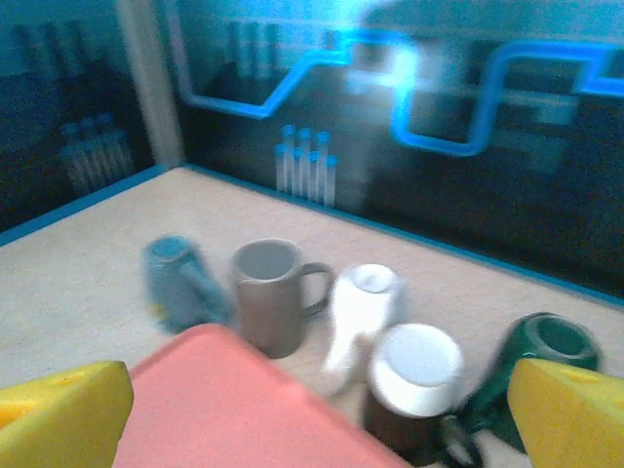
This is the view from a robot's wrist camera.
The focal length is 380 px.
* **fingertip offset to the pink tray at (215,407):** 3.9 in left, 9.7 in down and 7.7 in forward
* **gripper lateral delta to the dark mug at (416,361):** 3.2 in right
* **the small blue mug at (187,299) horizontal offset from tool tip:** 5.8 in left
* **the green mug at (542,335) lateral displacement from the fingertips:** 7.3 in right
* **the white mug at (367,304) along-axis offset from the gripper tips:** 8.8 in
* **the grey mug at (269,268) side-to-side offset from the fingertips:** 1.8 in left
